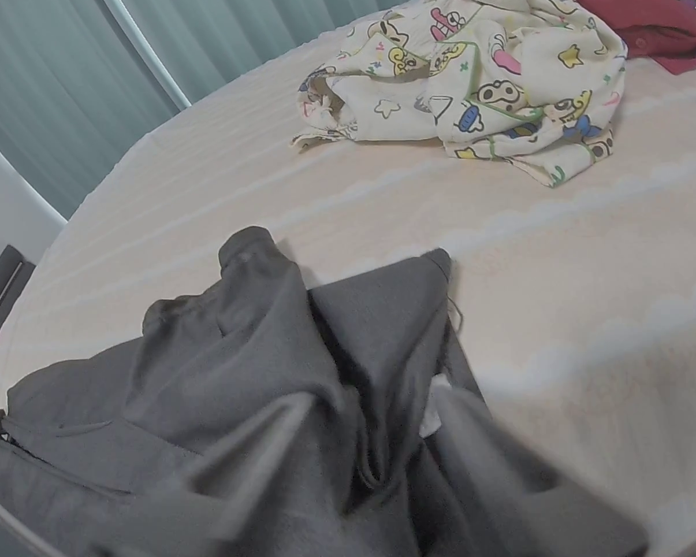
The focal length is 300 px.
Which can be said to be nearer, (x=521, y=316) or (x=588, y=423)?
(x=588, y=423)

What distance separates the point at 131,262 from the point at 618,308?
1.512 ft

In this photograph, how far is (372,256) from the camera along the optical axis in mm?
179

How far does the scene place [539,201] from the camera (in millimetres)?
149

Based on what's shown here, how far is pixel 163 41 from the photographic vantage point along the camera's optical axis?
1.035 m

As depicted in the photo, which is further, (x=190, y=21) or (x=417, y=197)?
(x=190, y=21)

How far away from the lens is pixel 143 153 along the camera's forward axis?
853 mm

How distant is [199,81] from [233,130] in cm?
115.0

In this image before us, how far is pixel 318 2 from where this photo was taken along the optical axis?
3.178ft

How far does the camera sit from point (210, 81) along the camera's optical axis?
122.1 centimetres

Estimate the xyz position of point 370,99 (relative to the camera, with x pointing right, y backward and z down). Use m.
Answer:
(0.018, -0.225, -0.150)

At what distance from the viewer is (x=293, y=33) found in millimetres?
1076

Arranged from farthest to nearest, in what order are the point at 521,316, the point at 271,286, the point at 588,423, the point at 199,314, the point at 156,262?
the point at 156,262
the point at 199,314
the point at 271,286
the point at 521,316
the point at 588,423

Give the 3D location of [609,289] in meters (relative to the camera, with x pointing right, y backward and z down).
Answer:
(0.119, -0.109, 0.009)

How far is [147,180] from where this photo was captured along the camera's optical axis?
560mm

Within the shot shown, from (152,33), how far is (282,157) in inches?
58.96

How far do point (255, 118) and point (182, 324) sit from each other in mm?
402

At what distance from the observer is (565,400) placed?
0.098 m

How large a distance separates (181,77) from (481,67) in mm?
1628

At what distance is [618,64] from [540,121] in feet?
0.253

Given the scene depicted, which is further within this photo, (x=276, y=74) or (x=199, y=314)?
(x=276, y=74)

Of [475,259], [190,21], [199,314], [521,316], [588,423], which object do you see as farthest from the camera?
[190,21]

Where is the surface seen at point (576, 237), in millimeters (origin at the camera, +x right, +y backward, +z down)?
(118, -129, -18)
